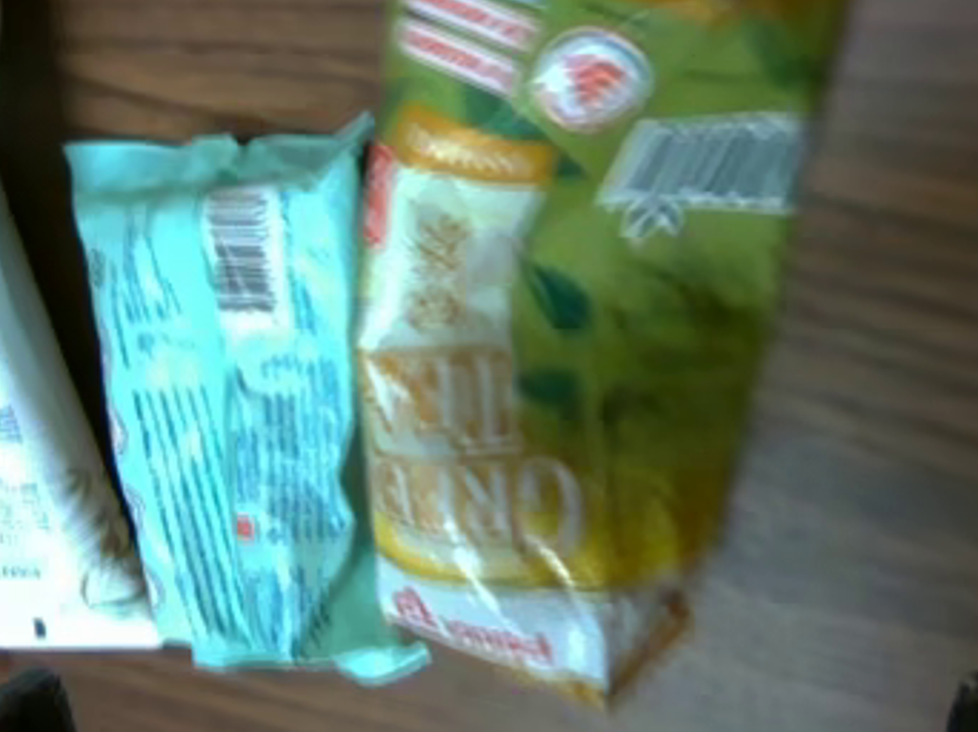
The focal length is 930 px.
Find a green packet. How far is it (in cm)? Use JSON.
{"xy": [215, 218], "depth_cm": 18.6}
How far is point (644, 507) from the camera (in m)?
0.163
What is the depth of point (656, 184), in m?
0.144
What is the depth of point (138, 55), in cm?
20.7
